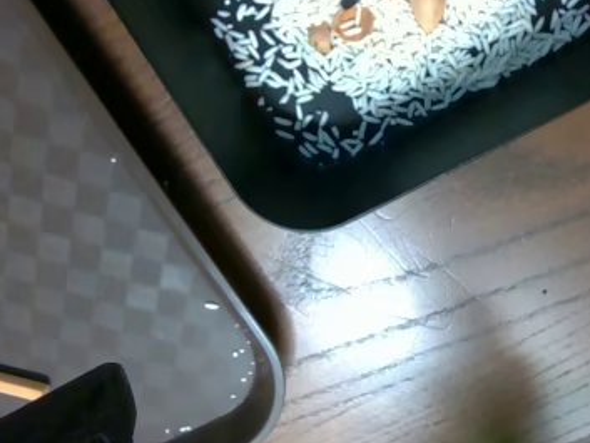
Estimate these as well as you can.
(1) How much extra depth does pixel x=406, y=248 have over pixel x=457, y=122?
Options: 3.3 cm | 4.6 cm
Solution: 3.3 cm
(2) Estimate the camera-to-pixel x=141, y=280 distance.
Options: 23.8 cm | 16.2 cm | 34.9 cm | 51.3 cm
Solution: 23.8 cm
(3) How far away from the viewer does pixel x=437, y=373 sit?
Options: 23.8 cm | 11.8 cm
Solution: 23.8 cm
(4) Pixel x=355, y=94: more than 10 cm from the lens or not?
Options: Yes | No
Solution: Yes
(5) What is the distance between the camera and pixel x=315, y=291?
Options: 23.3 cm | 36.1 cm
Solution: 23.3 cm
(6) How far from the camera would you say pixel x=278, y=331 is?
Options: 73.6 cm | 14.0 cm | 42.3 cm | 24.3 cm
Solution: 24.3 cm
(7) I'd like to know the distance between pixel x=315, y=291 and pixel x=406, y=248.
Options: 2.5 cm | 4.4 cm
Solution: 4.4 cm
